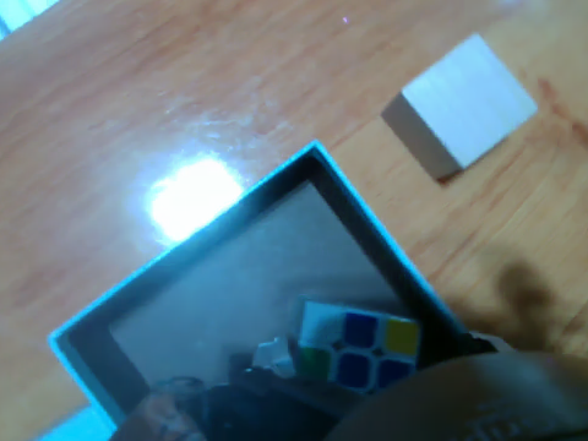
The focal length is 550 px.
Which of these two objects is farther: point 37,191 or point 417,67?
point 417,67

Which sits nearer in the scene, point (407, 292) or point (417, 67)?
point (407, 292)

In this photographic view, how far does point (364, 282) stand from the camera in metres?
0.315

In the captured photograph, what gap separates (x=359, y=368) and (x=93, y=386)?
118mm

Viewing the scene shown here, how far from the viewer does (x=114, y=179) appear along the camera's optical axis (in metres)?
0.311

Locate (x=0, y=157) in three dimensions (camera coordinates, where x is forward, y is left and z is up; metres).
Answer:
(0.308, 0.165, 0.035)

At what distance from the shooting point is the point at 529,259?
0.323 m

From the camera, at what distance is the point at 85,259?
0.307m

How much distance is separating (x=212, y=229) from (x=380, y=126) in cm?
12.2

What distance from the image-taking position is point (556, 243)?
1.066 ft

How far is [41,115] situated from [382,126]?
0.195 meters

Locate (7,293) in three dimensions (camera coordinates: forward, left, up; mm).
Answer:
(303, 158, -40)

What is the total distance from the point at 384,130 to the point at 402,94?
4.8 centimetres

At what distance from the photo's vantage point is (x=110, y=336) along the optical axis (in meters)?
0.300

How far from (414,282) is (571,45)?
186 millimetres

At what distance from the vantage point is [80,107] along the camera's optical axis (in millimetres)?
313

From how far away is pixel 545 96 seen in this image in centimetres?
33.2

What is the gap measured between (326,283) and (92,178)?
14.5cm

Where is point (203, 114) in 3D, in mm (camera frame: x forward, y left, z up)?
(318, 52, 61)

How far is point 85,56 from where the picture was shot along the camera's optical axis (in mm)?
315
